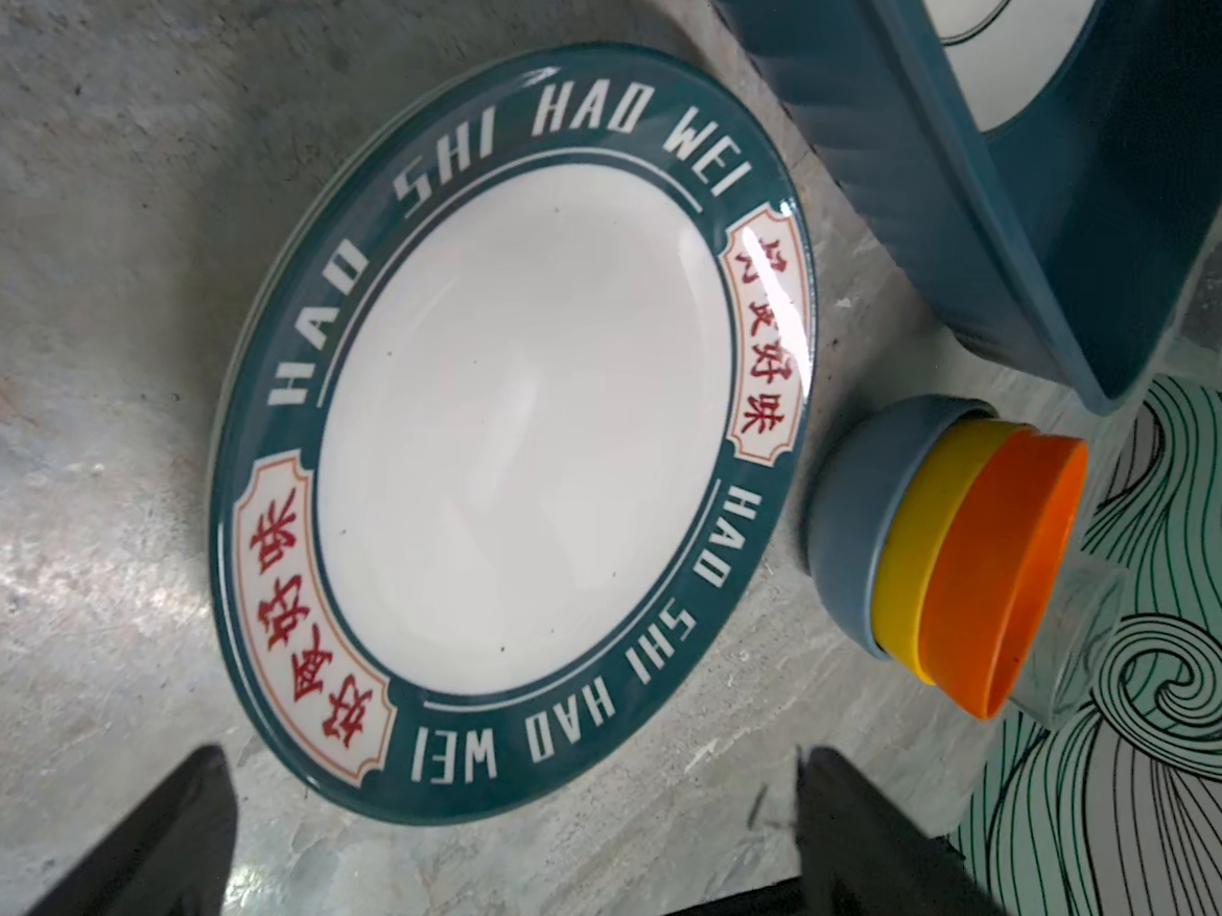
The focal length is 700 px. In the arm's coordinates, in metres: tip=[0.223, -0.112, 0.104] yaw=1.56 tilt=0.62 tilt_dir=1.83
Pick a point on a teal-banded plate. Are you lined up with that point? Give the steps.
Teal-banded plate: at (524, 370)
Spot straight below the gripper: (300, 527)
Error right in the picture ≈ 0.068 m
Error up in the picture ≈ 0.020 m
Picture right, in the arm's axes = (cos(yaw), sin(yaw)) = (cos(1.56), sin(1.56)) = (0.011, 1.000)
Picture up, in the arm's axes = (-sin(yaw), cos(yaw)) = (-1.000, 0.011)
Move = error right * picture right + error up * picture up = 0.068 * (0.011, 1.000) + 0.020 * (-1.000, 0.011) = (-0.019, 0.068) m
Target = tip + move = (0.223, -0.112) + (-0.019, 0.068) = (0.204, -0.044) m
Distance to move = sqrt((-0.019)^2 + 0.068^2) = 0.071 m
Lined up (within 0.02 m)? 0.071 >= 0.02, so no
